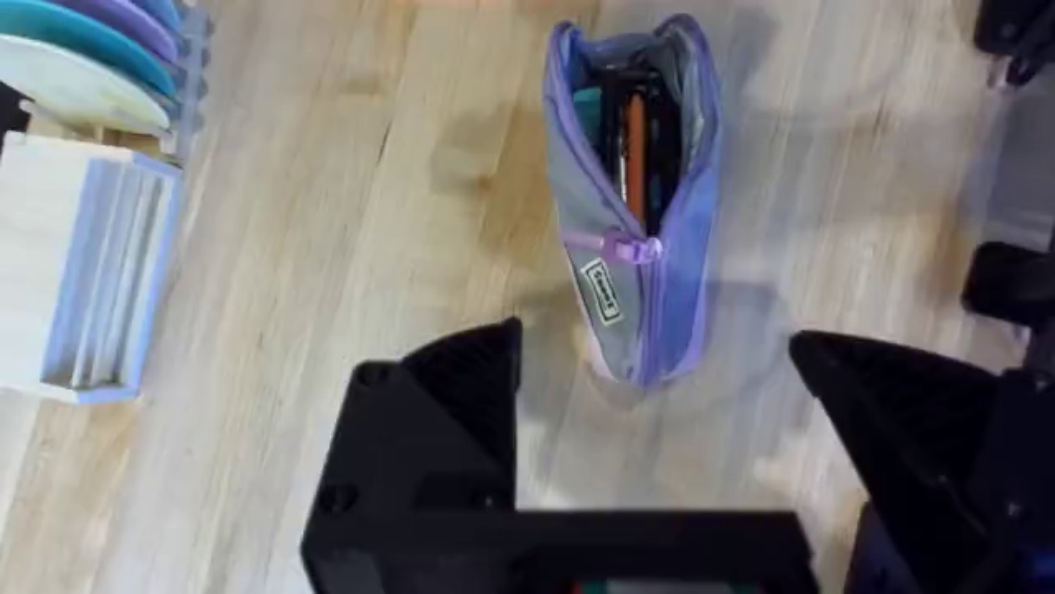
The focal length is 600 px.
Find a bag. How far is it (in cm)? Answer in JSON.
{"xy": [638, 273], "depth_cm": 33.0}
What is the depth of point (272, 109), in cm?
47.2
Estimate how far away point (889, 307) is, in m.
0.388
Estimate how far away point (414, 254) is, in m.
0.443
